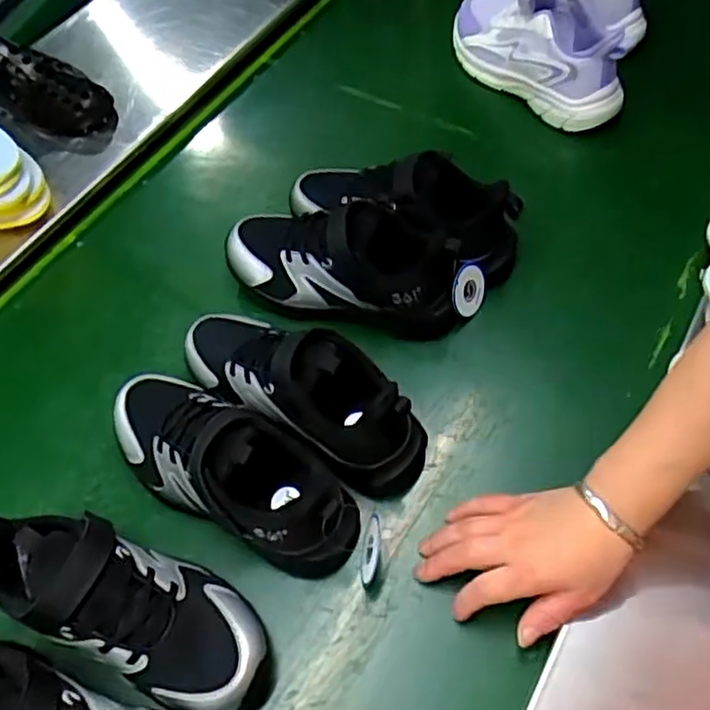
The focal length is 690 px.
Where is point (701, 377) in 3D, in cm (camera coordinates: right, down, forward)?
(19.6, 1.3, 39.7)

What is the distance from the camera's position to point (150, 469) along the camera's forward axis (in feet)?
1.697

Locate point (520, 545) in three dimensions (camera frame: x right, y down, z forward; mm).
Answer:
(107, 123, 453)

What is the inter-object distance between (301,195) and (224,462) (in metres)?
0.311

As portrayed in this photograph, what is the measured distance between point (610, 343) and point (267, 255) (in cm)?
31.2

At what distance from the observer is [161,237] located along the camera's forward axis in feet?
2.298

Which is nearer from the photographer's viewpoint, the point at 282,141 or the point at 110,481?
the point at 110,481

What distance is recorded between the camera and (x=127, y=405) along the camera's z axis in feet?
1.736

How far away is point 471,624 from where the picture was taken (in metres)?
0.477

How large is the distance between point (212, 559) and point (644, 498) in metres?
0.303

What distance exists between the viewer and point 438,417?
0.577 metres

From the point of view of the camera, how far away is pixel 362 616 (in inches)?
19.06

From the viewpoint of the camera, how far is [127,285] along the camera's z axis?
0.682 metres

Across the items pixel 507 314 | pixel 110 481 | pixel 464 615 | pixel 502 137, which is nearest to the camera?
pixel 464 615

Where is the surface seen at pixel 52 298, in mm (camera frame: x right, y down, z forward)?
(-292, -55, 661)

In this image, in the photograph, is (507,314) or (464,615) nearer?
(464,615)

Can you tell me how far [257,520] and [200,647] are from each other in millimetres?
85

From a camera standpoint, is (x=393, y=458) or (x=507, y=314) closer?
(x=393, y=458)

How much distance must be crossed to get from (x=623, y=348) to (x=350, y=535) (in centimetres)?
29.9

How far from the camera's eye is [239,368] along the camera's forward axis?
1.716 ft

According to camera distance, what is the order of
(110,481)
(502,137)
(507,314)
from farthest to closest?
(502,137), (507,314), (110,481)

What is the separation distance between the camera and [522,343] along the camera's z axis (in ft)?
2.006

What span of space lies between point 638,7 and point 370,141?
0.327 metres
